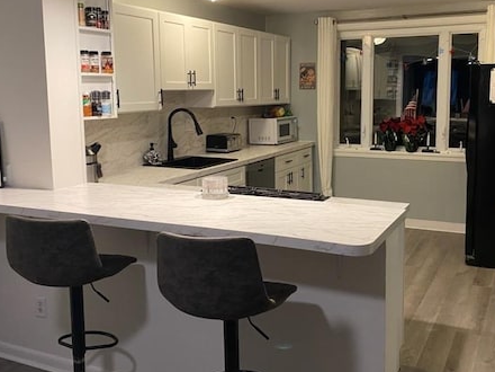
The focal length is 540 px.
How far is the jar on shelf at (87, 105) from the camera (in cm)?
330.9
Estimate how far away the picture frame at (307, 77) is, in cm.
606.6
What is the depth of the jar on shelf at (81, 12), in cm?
321.7
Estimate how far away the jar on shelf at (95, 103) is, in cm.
338.3
